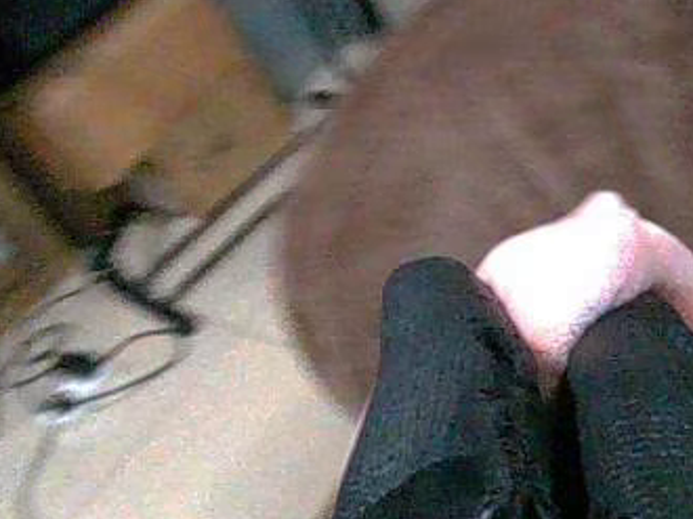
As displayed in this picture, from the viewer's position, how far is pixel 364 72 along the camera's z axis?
60.0 centimetres

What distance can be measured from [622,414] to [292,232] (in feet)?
1.793

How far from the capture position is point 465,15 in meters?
0.555

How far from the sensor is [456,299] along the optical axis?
3.04 inches

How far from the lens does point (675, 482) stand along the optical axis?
0.060m

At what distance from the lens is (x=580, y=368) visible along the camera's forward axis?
70 millimetres

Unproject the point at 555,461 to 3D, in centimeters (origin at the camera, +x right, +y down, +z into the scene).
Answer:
(1.8, 1.7, 7.2)

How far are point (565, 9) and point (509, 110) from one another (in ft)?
0.240

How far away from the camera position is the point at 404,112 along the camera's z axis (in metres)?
0.565

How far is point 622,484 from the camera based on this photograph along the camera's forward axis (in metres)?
0.062

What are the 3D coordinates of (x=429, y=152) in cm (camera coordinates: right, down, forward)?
(5.5, -7.0, 56.1)

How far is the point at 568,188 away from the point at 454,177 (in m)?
0.076

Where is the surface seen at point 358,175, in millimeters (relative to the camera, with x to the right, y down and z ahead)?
(8, -56, 576)

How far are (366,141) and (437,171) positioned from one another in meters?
0.052

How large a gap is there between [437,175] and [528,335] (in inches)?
19.49

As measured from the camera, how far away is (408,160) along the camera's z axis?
1.854 ft

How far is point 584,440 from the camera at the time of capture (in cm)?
6.7

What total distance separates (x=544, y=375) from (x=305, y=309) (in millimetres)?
536
